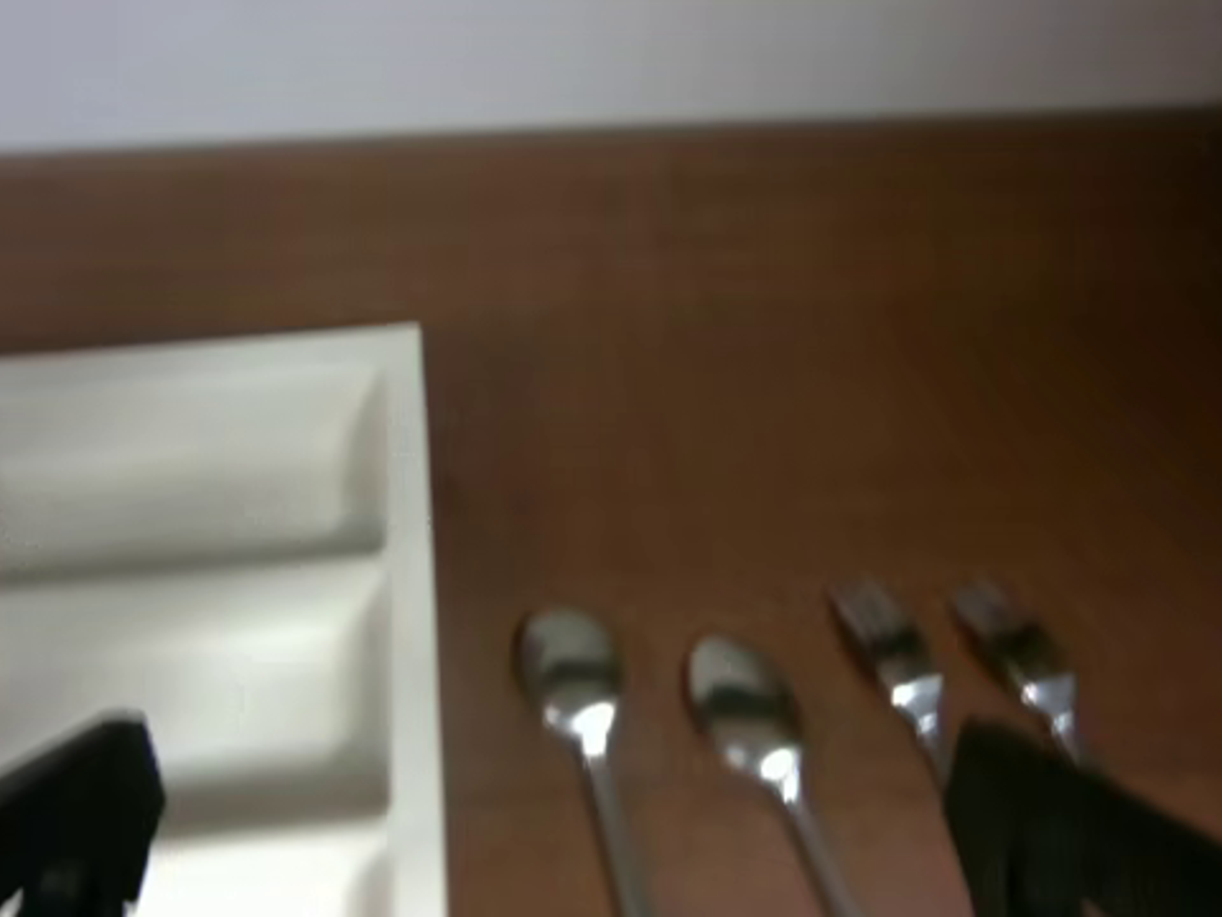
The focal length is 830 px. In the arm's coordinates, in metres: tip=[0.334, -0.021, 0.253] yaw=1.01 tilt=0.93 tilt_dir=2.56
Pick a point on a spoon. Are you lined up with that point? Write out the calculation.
Spoon: at (744, 711)
Going straight down, the gripper lands at: (522, 865)
Offset right in the image ≈ 0.093 m
Offset up in the image ≈ 0.060 m
Image right, in the arm's axes = (cos(yaw), sin(yaw)) = (cos(1.01), sin(1.01)) = (0.532, 0.847)
Image up, in the arm's axes = (-sin(yaw), cos(yaw)) = (-0.847, 0.532)
Move = offset right × image right + offset up × image up = 0.093 × (0.532, 0.847) + 0.060 × (-0.847, 0.532) = (-0.001, 0.111) m
New position = tip + move = (0.334, -0.021) + (-0.001, 0.111) = (0.333, 0.090) m
Length of the move = √((-0.001)² + 0.111²) = 0.111 m
Lined up (within 0.02 m)? 0.111 ≥ 0.02, so no
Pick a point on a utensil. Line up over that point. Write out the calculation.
Utensil: at (1022, 653)
Going straight down, the gripper lands at: (522, 865)
Offset right in the image ≈ 0.218 m
Offset up in the image ≈ 0.086 m
Image right, in the arm's axes = (cos(yaw), sin(yaw)) = (cos(1.01), sin(1.01)) = (0.532, 0.847)
Image up, in the arm's axes = (-sin(yaw), cos(yaw)) = (-0.847, 0.532)
Move = offset right × image right + offset up × image up = 0.218 × (0.532, 0.847) + 0.086 × (-0.847, 0.532) = (0.043, 0.230) m
New position = tip + move = (0.334, -0.021) + (0.043, 0.230) = (0.377, 0.209) m
Length of the move = √(0.043² + 0.230²) = 0.234 m
Lined up to begin with (within 0.02 m)? 0.234 ≥ 0.02, so no
